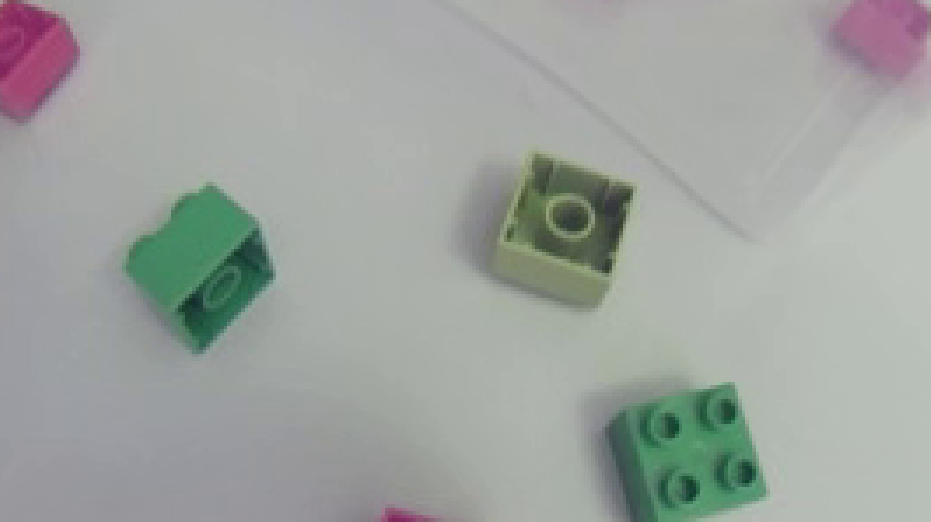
Q: From this photo, how wide is the dark green brick @ <691, 453>?
A: 34 millimetres
Q: For this image, determine the depth of the lime brick @ <561, 222>.
A: 215 millimetres
